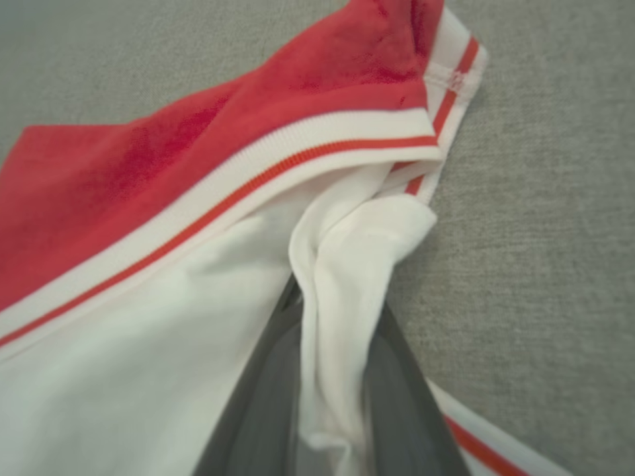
The depth of point [540, 141] is 9 centimetres.
Measured from the camera, the farther of point [583, 143] and point [15, 45] is point [15, 45].
Point [563, 102] and point [546, 338] differ in depth, and the closer of them is point [546, 338].
